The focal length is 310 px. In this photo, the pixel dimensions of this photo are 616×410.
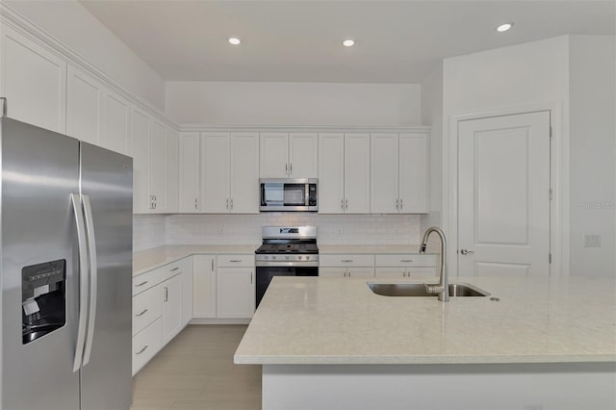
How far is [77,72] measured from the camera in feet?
6.56

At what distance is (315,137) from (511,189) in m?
2.16

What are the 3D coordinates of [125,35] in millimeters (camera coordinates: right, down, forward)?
(-1705, -1588, 2875)

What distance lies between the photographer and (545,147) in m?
2.91

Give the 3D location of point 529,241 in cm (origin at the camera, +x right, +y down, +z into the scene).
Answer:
(215, 35, 298)

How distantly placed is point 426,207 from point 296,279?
92.8 inches

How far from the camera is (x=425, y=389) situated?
109 centimetres

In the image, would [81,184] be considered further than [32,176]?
Yes

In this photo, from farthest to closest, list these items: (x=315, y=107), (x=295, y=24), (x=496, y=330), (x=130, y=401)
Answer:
1. (x=315, y=107)
2. (x=295, y=24)
3. (x=130, y=401)
4. (x=496, y=330)

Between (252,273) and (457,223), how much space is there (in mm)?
2319

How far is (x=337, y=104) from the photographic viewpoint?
4.05 meters

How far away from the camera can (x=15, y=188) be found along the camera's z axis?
1.17m

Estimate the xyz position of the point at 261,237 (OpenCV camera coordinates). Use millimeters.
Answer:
(-613, 423, 4039)

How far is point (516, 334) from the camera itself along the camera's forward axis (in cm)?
114

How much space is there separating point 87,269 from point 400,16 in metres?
2.87

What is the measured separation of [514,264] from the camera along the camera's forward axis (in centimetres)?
306

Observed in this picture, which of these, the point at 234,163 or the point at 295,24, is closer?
the point at 295,24

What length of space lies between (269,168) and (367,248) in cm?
154

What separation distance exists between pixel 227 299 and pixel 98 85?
2.43 metres

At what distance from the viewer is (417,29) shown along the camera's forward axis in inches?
109

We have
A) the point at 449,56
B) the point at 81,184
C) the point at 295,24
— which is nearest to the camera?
the point at 81,184

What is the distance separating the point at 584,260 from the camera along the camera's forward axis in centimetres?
283

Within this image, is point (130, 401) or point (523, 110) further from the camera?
point (523, 110)
